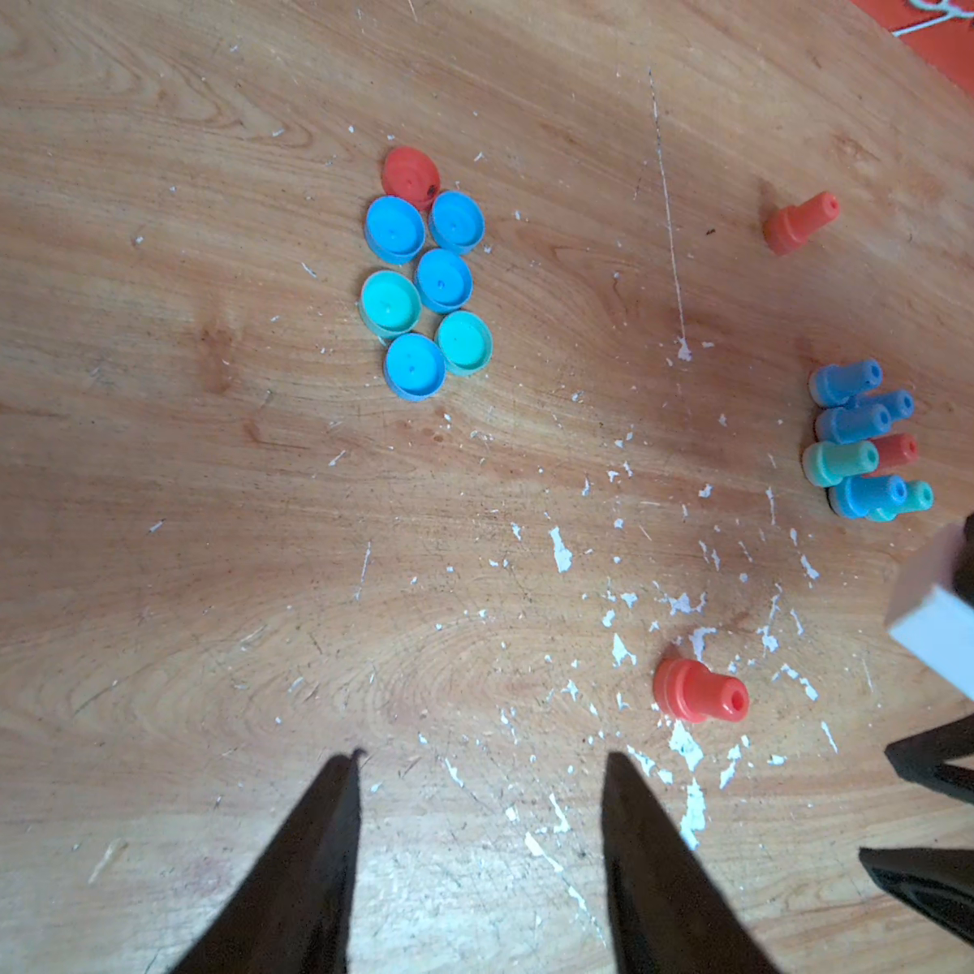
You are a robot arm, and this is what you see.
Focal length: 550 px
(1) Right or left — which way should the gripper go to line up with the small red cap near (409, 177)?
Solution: left
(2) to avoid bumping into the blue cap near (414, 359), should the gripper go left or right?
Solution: right
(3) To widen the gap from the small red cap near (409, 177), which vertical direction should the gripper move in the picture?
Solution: down
